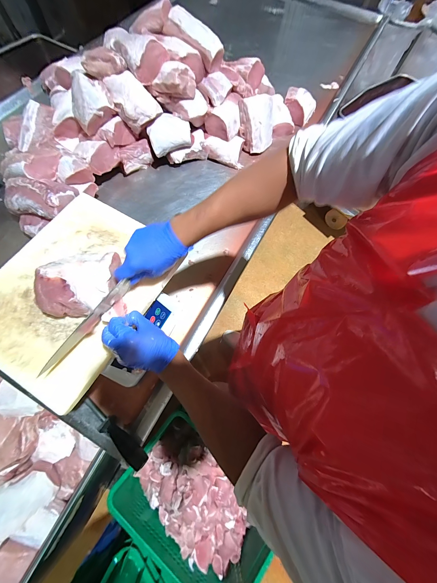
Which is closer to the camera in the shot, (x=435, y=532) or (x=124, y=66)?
(x=435, y=532)

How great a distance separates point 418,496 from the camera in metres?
0.112

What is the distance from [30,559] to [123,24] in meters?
2.174

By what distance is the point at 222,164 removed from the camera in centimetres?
82.5

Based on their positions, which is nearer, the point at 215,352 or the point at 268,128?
the point at 268,128

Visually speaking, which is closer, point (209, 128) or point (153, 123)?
point (153, 123)

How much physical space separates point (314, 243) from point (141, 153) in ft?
4.515

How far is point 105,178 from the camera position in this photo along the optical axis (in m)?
0.766

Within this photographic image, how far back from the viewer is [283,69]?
1.086 metres

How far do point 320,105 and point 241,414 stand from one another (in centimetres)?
133.0

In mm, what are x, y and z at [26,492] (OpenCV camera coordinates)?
(-494, 515, 571)

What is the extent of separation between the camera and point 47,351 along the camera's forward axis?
15.96 inches

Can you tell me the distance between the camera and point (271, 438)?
329mm

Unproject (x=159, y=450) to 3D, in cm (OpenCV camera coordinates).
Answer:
(-25.0, 66.9, 93.7)

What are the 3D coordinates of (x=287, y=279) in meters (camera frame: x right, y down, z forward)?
(0.498, -0.090, 1.609)

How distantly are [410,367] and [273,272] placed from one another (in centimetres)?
153.0

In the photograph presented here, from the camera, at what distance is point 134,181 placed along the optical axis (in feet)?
2.603

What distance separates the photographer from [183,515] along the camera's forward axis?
0.769m

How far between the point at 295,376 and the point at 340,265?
0.402 ft

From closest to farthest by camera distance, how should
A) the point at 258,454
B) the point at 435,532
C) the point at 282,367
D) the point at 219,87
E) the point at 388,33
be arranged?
the point at 435,532, the point at 282,367, the point at 258,454, the point at 219,87, the point at 388,33

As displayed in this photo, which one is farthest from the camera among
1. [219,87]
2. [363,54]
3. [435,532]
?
[363,54]

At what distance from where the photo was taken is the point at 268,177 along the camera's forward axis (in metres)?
0.336

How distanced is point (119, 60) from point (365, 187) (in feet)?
2.639
